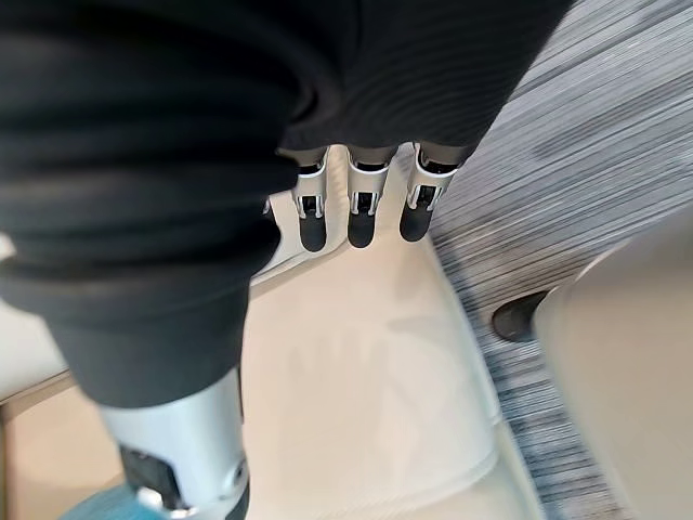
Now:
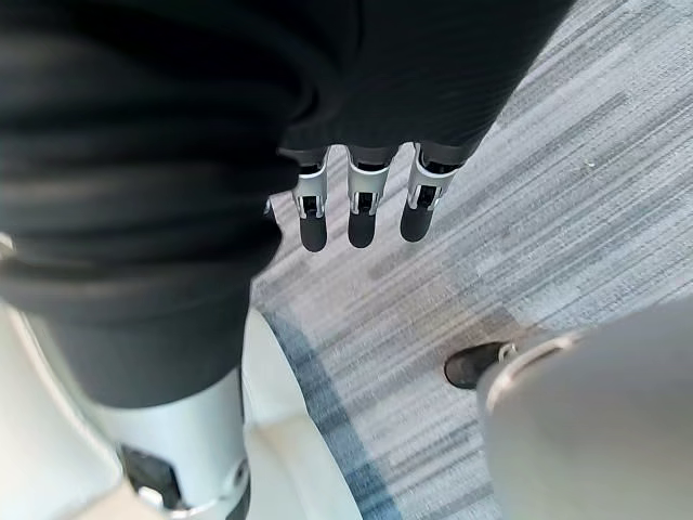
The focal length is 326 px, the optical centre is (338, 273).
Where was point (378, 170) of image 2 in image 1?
on the gripper
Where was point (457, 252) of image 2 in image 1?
[665, 126]
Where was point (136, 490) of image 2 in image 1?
on the gripper
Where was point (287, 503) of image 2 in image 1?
[464, 324]
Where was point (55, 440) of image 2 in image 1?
hidden
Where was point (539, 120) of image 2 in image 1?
out of view
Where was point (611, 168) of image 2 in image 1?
out of view
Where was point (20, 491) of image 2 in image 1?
hidden
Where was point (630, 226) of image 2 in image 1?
out of view
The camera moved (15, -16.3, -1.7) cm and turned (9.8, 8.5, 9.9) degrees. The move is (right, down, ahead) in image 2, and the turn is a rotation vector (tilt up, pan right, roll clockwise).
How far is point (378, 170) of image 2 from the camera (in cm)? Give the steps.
Same point in image 1: it moves with the camera, so can't triangulate
Estimated depth ≈ 14.6 cm
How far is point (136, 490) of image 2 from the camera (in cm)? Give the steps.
Same point in image 1: it moves with the camera, so can't triangulate
Estimated depth ≈ 6.1 cm
